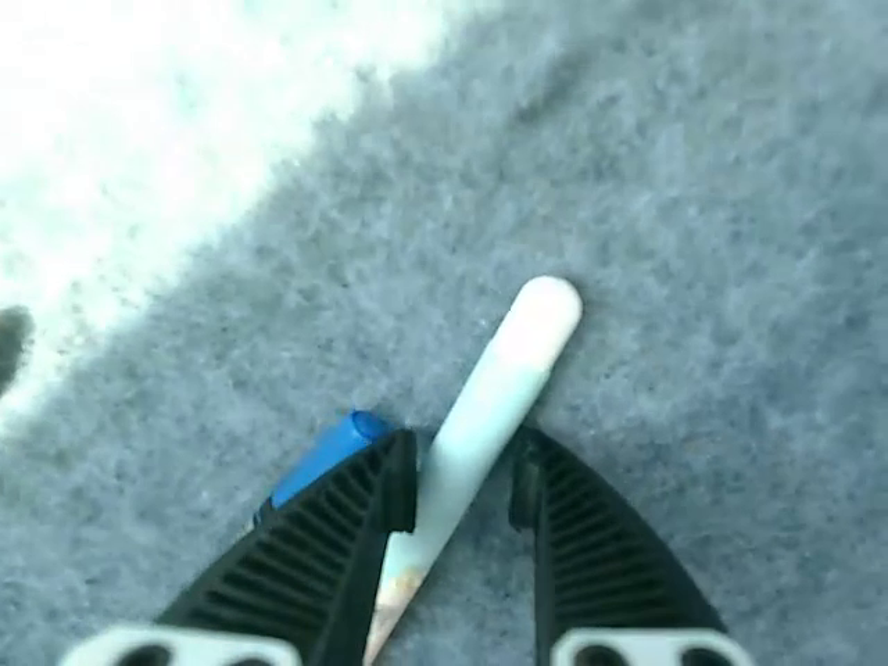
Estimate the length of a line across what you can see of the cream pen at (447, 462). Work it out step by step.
Physical span ≈ 1.1 cm
Endpoints: (428, 451), (481, 482)
Span in pixels = √((481 − 428)² + (482 − 451)²) = 61 px
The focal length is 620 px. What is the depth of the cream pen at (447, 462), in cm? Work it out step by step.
Distance = focal length × physical span / span in pixels = 620 × 1.1 / 61 = 11.2 cm
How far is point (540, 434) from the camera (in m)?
0.119
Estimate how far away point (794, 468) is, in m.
0.125
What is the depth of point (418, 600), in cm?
14.2
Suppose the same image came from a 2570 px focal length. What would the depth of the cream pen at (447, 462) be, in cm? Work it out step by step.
Distance = focal length × physical span / span in pixels = 2570 × 1.1 / 61 = 46.3 cm
